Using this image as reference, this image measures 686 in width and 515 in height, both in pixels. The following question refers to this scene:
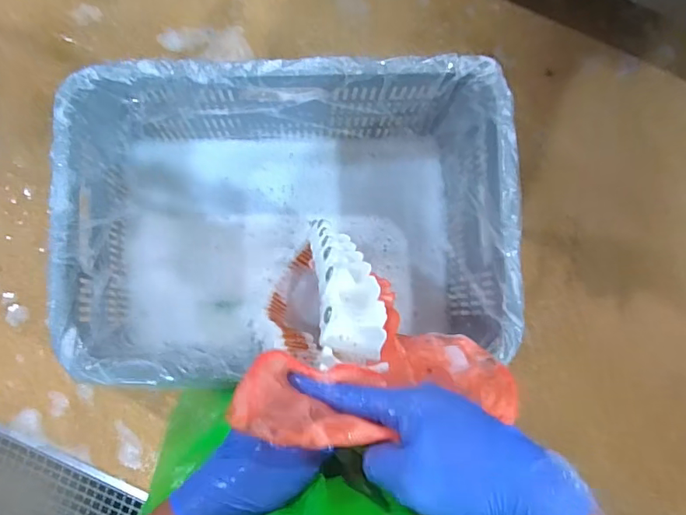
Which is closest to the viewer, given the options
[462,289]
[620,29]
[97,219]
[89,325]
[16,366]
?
[89,325]

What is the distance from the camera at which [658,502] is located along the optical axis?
53.87 inches

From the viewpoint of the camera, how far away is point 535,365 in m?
1.399

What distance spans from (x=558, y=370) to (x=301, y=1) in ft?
4.179

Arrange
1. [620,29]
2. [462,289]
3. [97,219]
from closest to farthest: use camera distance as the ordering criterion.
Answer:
1. [97,219]
2. [462,289]
3. [620,29]

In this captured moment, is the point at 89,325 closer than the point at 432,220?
Yes

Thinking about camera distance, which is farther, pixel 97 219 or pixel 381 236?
pixel 381 236

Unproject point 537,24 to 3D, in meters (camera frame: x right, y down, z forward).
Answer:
(0.535, -0.646, 1.483)

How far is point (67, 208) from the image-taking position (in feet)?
1.811

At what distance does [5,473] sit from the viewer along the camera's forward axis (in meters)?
1.251

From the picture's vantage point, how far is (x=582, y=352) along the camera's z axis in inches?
55.01

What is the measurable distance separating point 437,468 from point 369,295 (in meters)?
0.165

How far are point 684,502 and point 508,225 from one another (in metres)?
1.265

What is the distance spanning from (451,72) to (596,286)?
99.6 centimetres

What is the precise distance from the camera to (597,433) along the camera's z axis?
4.579 ft

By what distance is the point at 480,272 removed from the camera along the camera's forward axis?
65.0 cm

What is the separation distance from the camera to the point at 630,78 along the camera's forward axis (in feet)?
4.783

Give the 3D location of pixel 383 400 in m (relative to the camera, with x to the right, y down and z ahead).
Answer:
(0.024, 0.090, 0.314)

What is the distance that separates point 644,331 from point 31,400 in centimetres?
167.6

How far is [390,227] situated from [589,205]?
3.111ft

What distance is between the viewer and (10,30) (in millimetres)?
1397

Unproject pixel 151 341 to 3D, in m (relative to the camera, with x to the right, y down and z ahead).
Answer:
(-0.288, 0.127, 0.726)

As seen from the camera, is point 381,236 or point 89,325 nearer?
point 89,325
